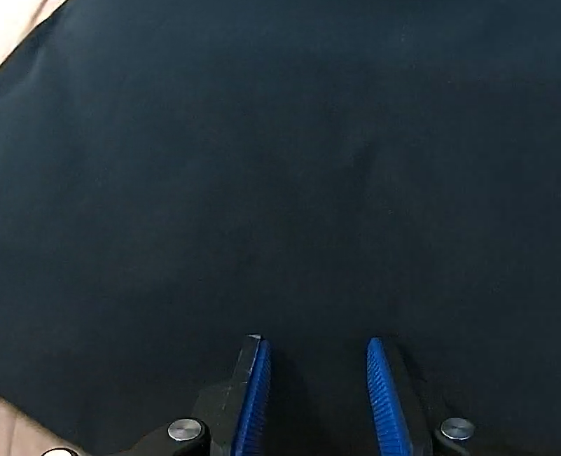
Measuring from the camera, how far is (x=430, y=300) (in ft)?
0.354

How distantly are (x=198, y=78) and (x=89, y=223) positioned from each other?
0.231 feet

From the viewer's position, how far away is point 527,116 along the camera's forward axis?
0.115 metres

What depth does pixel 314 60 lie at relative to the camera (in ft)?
0.492

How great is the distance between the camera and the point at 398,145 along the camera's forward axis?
0.412 feet

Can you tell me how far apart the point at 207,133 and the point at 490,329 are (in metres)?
0.115

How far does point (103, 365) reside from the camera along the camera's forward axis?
0.420 ft

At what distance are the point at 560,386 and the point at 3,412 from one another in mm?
233

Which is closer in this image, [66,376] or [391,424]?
[391,424]

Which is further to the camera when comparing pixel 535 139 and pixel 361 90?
pixel 361 90

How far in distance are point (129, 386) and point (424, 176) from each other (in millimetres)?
111

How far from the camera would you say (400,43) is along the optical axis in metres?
0.142

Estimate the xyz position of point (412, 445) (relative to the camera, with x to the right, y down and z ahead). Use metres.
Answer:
(0.023, 0.038, 0.066)

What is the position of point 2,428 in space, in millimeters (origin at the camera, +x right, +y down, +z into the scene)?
(-142, 98, 166)

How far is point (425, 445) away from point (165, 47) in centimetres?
18.0

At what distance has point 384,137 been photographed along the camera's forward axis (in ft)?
0.421

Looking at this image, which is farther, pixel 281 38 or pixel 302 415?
pixel 281 38

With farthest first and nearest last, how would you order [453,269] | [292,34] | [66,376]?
[292,34] > [66,376] > [453,269]

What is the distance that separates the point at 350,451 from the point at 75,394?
93 mm

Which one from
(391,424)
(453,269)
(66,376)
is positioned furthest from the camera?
(66,376)

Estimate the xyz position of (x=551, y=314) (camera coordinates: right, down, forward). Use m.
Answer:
(0.071, 0.023, 0.095)

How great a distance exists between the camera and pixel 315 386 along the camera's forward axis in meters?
0.110

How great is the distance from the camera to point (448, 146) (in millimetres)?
120
